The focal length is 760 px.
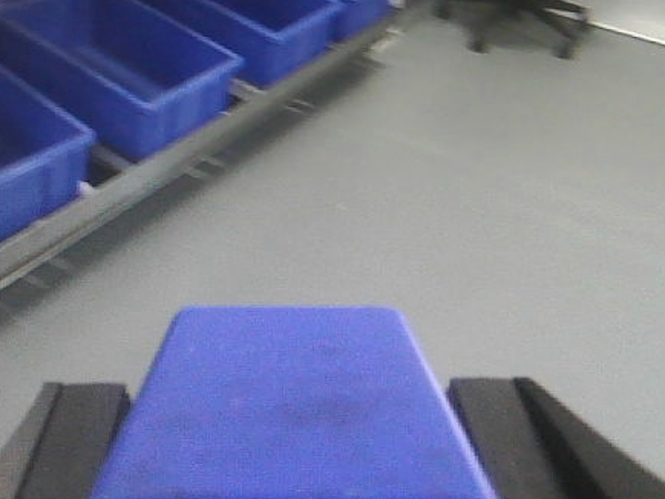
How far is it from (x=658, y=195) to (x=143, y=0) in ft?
4.941

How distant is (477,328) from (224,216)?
0.672 m

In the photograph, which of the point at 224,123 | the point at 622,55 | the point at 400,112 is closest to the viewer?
the point at 224,123

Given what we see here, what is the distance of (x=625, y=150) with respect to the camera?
234.7cm

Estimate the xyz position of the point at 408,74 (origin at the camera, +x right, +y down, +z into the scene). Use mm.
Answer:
(268, -625, 2685)

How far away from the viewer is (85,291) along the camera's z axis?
159.6cm

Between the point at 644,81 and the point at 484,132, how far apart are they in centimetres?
82.7

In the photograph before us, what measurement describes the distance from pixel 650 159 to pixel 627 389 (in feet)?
3.348

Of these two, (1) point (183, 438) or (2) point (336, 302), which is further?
(2) point (336, 302)

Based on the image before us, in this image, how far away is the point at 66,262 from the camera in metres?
1.660

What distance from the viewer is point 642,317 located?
1.717 m

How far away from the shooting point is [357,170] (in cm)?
211.4

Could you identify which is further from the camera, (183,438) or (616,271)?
(616,271)

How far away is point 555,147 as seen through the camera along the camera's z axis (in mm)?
2325

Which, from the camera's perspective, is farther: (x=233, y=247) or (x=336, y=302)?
(x=233, y=247)

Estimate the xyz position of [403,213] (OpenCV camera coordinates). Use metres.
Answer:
(0.183, -0.094, 1.960)

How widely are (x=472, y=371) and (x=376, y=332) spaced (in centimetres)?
145.5

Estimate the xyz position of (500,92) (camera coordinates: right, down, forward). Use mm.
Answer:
(574, -542, 2621)

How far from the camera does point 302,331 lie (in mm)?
115

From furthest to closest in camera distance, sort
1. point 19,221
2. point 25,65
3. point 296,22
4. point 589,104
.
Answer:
point 589,104
point 296,22
point 25,65
point 19,221

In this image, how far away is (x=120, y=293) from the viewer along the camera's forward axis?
160.4 centimetres

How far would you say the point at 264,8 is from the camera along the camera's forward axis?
2.199 meters

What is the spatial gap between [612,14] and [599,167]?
4.094 ft
